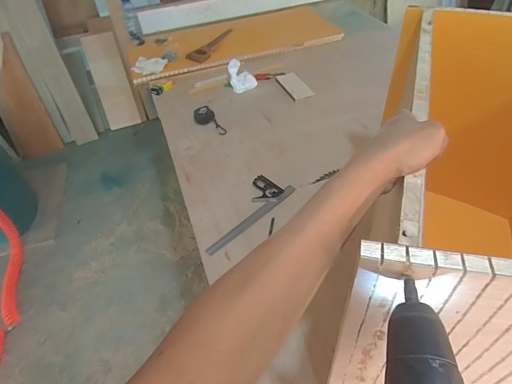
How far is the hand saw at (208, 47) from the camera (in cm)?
155.4
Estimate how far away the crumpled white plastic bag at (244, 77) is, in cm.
133.1
